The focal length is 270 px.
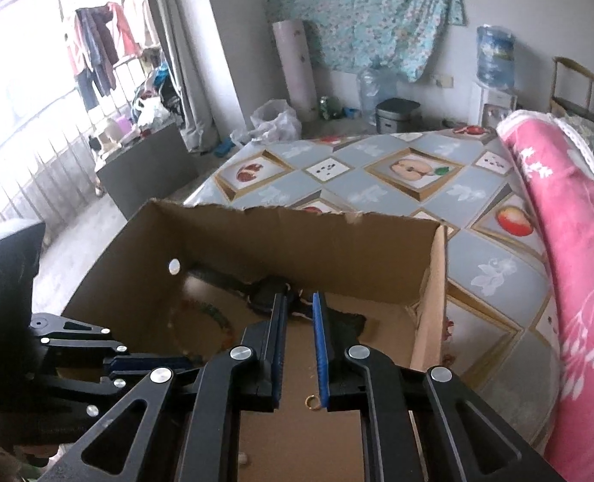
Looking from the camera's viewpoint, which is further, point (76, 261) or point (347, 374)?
point (76, 261)

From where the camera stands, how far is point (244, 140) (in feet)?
5.029

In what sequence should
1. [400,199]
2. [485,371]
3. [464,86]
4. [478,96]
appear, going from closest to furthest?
[485,371], [400,199], [478,96], [464,86]

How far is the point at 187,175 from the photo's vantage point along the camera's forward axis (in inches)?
58.99

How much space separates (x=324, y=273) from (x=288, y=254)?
3.8cm

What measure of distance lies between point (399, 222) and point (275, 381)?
5.43 inches

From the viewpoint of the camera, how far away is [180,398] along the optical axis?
0.208ft

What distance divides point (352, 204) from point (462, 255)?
0.552ft

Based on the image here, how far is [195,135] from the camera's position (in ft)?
5.479

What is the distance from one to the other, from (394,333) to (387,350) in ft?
0.059

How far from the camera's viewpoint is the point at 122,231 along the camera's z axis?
0.239 metres

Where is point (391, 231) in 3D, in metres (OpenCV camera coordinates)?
(0.067, -0.006, 0.180)

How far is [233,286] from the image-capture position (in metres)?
0.298

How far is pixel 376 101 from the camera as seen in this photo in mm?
1473

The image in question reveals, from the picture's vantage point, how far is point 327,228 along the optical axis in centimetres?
20.3

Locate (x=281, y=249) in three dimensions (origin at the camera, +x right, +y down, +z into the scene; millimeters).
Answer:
(-15, 8, 243)

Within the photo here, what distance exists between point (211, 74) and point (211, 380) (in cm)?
182.8

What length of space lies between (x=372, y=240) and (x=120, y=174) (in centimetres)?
148.4

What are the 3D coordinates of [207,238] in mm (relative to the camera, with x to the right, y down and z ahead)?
(-98, -3, 275)

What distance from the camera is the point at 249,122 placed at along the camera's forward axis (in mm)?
1628

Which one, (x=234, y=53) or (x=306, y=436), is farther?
(x=234, y=53)

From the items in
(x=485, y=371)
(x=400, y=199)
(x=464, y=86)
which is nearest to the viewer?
(x=485, y=371)

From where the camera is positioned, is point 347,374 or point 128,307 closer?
point 347,374
